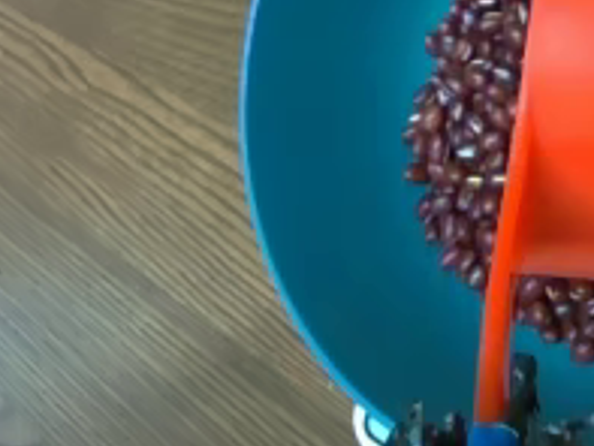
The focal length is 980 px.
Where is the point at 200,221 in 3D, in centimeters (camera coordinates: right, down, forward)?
(-3.6, -0.1, 40.9)

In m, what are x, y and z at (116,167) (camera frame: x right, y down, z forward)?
(-0.075, -0.025, 0.447)

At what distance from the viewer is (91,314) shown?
1.483 ft

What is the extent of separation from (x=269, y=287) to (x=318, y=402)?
4.7 cm

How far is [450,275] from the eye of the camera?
25.5 cm

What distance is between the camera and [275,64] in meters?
0.25

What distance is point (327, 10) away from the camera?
0.25 metres

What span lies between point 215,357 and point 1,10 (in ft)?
0.74

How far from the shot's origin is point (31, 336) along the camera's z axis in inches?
18.96

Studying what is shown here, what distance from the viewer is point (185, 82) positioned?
16.49 inches

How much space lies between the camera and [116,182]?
44.6cm

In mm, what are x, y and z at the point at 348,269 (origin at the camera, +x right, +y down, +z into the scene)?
(13, 11, 246)

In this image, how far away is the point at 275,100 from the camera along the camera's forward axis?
0.25m

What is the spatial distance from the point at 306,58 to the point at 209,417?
19.0cm

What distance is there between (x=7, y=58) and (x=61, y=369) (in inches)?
6.08

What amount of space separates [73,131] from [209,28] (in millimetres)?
93

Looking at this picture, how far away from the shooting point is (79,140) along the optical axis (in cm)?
46.6

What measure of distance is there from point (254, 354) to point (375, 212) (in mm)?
139
